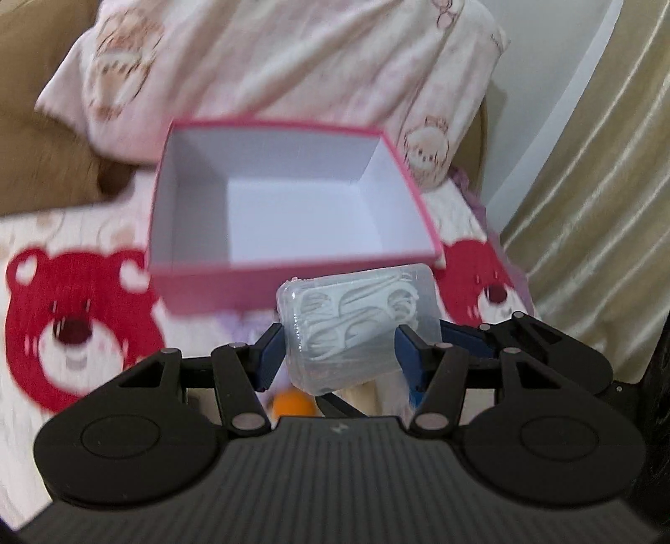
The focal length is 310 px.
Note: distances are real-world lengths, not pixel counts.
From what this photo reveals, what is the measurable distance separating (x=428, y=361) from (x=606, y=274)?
2.434ft

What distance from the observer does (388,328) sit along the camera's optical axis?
0.150 m

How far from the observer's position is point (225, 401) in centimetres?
6.5

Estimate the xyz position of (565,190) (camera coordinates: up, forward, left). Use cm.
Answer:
(16.3, 58.8, -54.0)

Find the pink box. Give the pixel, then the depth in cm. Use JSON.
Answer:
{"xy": [202, 289], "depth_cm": 24.9}

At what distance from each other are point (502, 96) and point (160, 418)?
900mm

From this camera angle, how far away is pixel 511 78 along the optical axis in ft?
2.019

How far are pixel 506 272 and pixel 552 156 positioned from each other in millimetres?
399

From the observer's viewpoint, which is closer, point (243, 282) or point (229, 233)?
point (243, 282)

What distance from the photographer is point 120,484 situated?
0.114 ft

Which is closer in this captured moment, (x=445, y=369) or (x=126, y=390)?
(x=126, y=390)

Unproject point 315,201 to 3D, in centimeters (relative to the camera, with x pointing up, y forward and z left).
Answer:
(8.2, 44.4, 3.2)

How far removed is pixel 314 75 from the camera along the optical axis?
1.202 feet

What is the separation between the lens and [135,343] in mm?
268

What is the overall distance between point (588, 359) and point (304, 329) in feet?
0.477

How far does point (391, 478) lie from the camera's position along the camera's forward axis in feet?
0.146

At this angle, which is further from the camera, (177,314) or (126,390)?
(177,314)

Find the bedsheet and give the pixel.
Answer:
(62, 335)

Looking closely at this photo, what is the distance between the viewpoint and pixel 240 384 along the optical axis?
75mm
